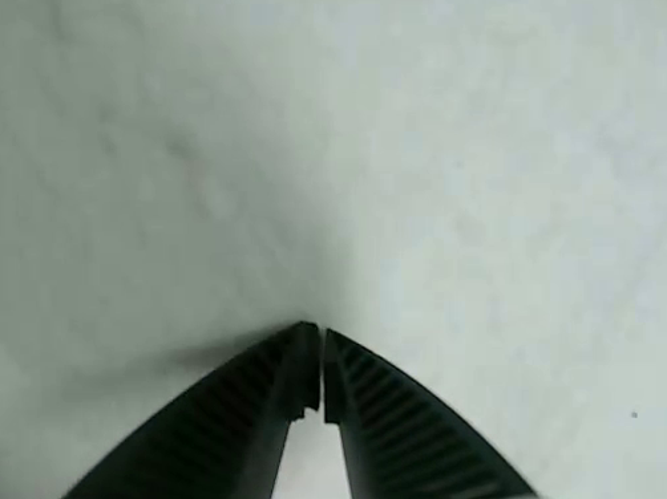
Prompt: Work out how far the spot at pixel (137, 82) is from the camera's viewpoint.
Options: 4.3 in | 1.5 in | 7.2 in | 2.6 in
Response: 4.3 in

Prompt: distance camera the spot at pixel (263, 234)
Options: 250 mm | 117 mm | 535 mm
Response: 117 mm

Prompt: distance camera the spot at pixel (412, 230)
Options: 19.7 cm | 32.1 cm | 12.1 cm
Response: 12.1 cm

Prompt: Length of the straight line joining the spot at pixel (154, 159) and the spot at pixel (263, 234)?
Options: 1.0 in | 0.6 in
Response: 1.0 in

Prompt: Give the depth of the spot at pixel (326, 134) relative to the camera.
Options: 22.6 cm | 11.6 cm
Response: 11.6 cm

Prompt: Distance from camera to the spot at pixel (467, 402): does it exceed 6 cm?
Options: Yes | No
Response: Yes

